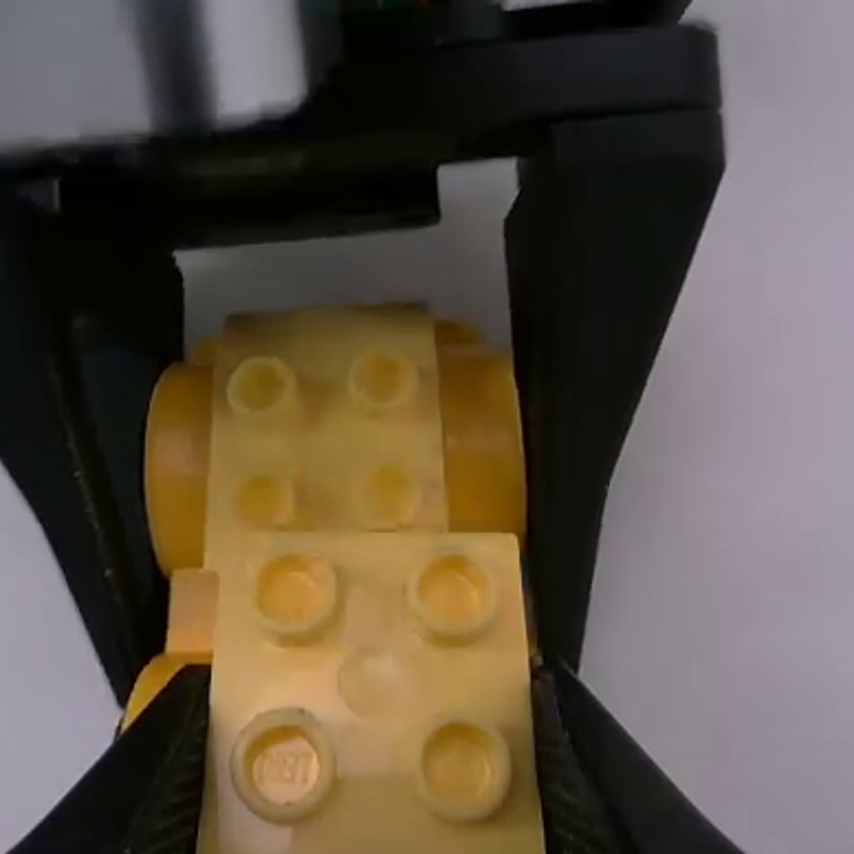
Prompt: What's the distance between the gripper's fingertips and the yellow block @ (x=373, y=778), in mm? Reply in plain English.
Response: Right now, the yellow block @ (x=373, y=778) is 13 millimeters from the gripper tips.

